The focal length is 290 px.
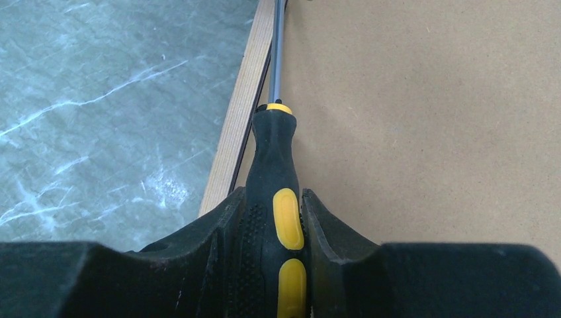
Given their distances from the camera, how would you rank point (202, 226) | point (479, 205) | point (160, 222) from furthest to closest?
1. point (160, 222)
2. point (479, 205)
3. point (202, 226)

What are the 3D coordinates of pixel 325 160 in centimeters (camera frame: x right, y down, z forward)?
(2.5, 0.2, 18.5)

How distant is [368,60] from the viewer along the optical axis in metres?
0.186

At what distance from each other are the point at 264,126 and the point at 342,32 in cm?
9.9

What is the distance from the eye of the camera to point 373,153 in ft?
0.601

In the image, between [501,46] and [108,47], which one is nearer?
[501,46]

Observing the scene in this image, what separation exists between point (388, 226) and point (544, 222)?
95 mm

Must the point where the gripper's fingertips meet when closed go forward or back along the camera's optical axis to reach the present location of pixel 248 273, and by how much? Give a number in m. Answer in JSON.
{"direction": "back", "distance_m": 0.051}

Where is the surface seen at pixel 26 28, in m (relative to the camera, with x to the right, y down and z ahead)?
(-0.192, -0.095, 0.210)

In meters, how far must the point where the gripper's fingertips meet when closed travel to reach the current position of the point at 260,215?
0.039

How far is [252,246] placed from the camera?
0.103m

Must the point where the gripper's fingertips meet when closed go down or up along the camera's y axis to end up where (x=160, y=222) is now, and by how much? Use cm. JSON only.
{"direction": "down", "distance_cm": 2.7}

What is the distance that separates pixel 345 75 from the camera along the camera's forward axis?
0.611 feet

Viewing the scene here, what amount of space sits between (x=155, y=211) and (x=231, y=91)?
9.8cm

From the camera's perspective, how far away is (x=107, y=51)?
206mm

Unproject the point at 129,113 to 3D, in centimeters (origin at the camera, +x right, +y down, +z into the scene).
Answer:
(-11.1, -3.1, 20.3)

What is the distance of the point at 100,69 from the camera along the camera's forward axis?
8.10 inches

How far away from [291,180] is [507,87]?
0.159m

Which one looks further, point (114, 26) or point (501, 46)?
point (114, 26)

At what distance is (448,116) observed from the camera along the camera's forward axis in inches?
7.13

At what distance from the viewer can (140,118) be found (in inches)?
7.97

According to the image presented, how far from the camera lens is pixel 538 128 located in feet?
0.583

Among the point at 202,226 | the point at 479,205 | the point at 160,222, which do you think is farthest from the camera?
the point at 160,222

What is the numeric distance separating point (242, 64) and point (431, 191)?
0.472 feet

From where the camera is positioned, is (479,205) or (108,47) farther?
(108,47)

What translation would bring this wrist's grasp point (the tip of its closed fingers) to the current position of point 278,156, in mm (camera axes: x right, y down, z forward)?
(3, -19, -24)

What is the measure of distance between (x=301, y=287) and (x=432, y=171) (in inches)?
4.96
